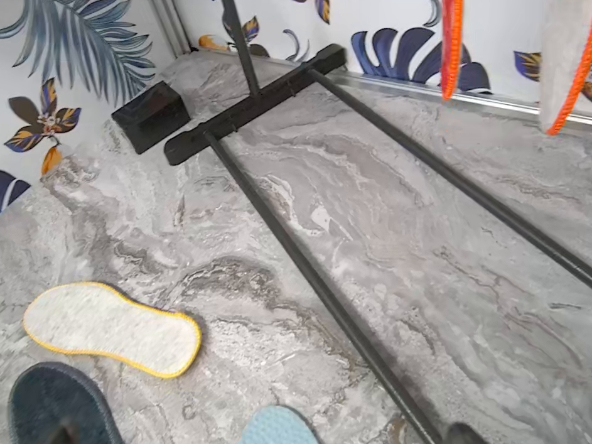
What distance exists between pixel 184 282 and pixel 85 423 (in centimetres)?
15.8

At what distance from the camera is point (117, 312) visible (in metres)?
0.451

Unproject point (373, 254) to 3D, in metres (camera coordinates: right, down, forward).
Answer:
(0.077, 0.030, 0.444)

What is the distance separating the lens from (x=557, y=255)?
0.401 meters

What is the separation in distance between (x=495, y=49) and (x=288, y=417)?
0.469 metres

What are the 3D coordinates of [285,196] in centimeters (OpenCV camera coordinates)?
(-1.6, -3.0, 51.9)

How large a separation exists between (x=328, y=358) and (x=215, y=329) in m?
0.118

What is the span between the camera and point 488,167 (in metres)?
0.484

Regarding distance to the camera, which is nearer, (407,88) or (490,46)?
(490,46)

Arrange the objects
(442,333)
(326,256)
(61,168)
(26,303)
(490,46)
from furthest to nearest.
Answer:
(61,168) → (490,46) → (26,303) → (326,256) → (442,333)

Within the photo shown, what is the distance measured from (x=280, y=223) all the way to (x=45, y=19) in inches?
20.49

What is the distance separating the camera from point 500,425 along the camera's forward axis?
13.00 inches

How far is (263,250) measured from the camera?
0.475 metres

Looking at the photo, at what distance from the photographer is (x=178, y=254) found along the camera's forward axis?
0.496m

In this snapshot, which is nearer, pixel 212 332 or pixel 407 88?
pixel 212 332

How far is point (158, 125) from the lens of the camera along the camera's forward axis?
633mm

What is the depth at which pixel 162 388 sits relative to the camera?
0.396 metres

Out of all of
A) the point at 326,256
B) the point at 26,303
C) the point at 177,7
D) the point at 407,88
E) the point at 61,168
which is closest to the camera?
the point at 326,256

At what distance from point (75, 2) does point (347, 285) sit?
0.634m

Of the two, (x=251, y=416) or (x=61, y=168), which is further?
(x=61, y=168)

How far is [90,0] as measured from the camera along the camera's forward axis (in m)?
0.695

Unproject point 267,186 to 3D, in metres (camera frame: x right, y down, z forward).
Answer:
(-0.040, -0.043, 0.536)

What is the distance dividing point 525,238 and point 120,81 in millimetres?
718
